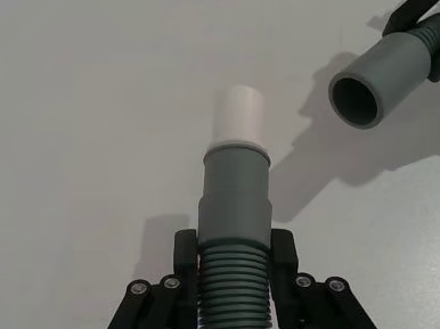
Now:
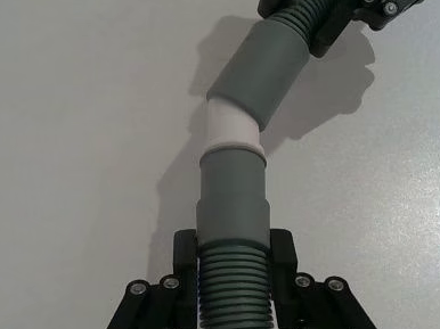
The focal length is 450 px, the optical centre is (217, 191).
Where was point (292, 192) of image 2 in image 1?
[346, 198]
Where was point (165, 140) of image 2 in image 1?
hidden
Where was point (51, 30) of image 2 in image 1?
[150, 41]
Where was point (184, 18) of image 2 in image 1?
[264, 42]
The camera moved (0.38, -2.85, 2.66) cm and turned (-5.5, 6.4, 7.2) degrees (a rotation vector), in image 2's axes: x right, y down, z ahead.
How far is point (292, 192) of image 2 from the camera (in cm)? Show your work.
In image 1: (346, 198)
Lens distortion: small
Without the rotation = (346, 198) rotated by (5.5, -6.4, -7.2) degrees = (291, 142)
Parallax in y = 142 − 192 = -50 px
Pixels from centre = 142 − 191 = -49 px
Depth = (focal length × move down − pixels from centre × move ahead) / parallax = (450 × (-2.85) − (-49) × 2.66) / (-50) = (-1282.5 − (-130.34)) / (-50) = -1152.16 / (-50) = 23.0 cm
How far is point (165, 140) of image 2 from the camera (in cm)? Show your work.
In image 1: hidden, so can't triangulate
Depth ≈ 24.4 cm
